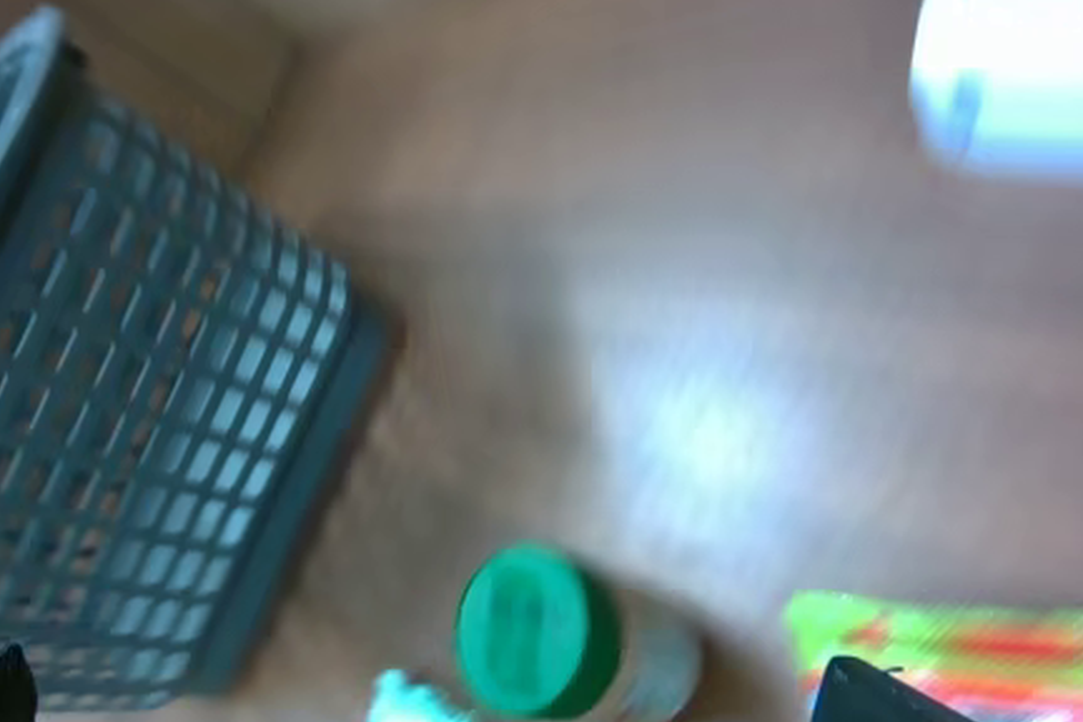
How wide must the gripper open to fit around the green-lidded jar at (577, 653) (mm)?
~54 mm

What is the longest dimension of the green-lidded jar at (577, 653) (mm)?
~97 mm

